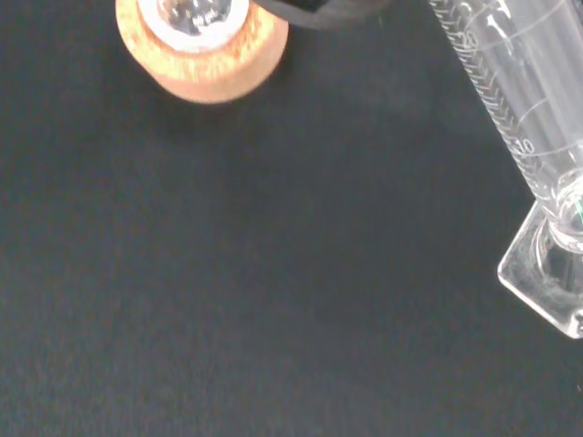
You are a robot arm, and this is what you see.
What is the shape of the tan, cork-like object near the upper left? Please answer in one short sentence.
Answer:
It is round, like a thick ring.
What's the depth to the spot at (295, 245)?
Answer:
303 millimeters
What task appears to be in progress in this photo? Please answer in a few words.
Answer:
Handling laboratory glassware
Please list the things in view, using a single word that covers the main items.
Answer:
Labware
